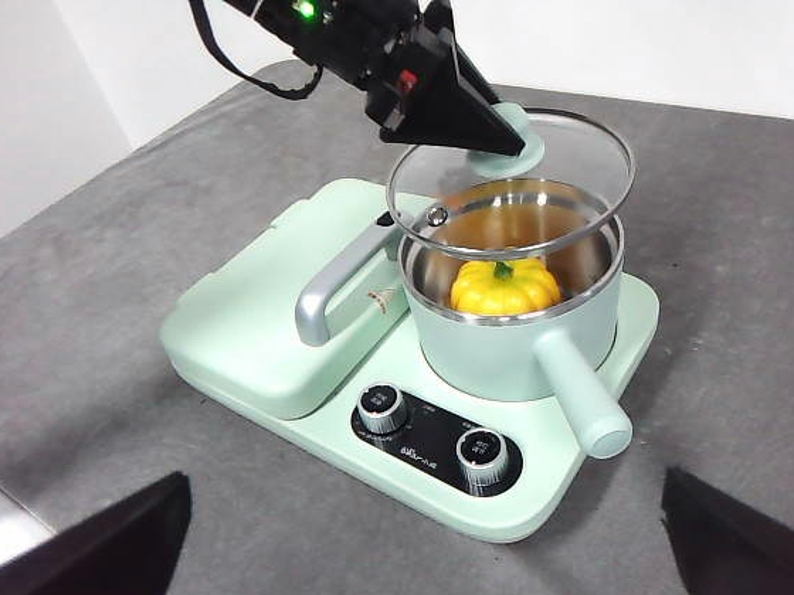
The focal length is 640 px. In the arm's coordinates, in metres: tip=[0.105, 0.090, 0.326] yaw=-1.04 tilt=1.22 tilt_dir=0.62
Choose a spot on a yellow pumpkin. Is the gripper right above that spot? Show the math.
Yellow pumpkin: pixel (506, 288)
Where the gripper would land: below the image
Offset right in the image ≈ 0.018 m
Offset up in the image ≈ 0.301 m
Image right, in the arm's axes = (cos(yaw), sin(yaw)) = (cos(-1.04), sin(-1.04)) = (0.506, -0.862)
Image up, in the arm's axes = (-sin(yaw), cos(yaw)) = (0.862, 0.506)
Move = offset right · image right + offset up · image up = 0.018 · (0.506, -0.862) + 0.301 · (0.862, 0.506) = (0.269, 0.137) m
Target = tip + move = (0.105, 0.090) + (0.269, 0.137) = (0.374, 0.227) m
Length of the move = √(0.269² + 0.137²) = 0.302 m
Lined up (within 0.02 m)? 0.302 ≥ 0.02, so no
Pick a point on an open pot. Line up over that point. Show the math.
Open pot: pixel (506, 356)
Where the gripper would land: below the image
Offset right in the image ≈ 0.012 m
Offset up in the image ≈ 0.235 m
Image right, in the arm's axes = (cos(yaw), sin(yaw)) = (cos(-1.04), sin(-1.04)) = (0.506, -0.862)
Image up, in the arm's axes = (-sin(yaw), cos(yaw)) = (0.862, 0.506)
Move = offset right · image right + offset up · image up = 0.012 · (0.506, -0.862) + 0.235 · (0.862, 0.506) = (0.209, 0.109) m
Target = tip + move = (0.105, 0.090) + (0.209, 0.109) = (0.314, 0.199) m
Length of the move = √(0.209² + 0.109²) = 0.236 m
Lined up to begin with (within 0.02 m)? 0.236 ≥ 0.02, so no
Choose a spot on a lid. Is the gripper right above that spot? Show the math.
Lid: pixel (513, 162)
Where the gripper would land: below the image
Offset right in the image ≈ 0.036 m
Offset up in the image ≈ 0.336 m
Image right, in the arm's axes = (cos(yaw), sin(yaw)) = (cos(-1.04), sin(-1.04)) = (0.506, -0.862)
Image up, in the arm's axes = (-sin(yaw), cos(yaw)) = (0.862, 0.506)
Move = offset right · image right + offset up · image up = 0.036 · (0.506, -0.862) + 0.336 · (0.862, 0.506) = (0.308, 0.139) m
Target = tip + move = (0.105, 0.090) + (0.308, 0.139) = (0.413, 0.229) m
Length of the move = √(0.308² + 0.139²) = 0.338 m
Lined up (within 0.02 m)? 0.338 ≥ 0.02, so no
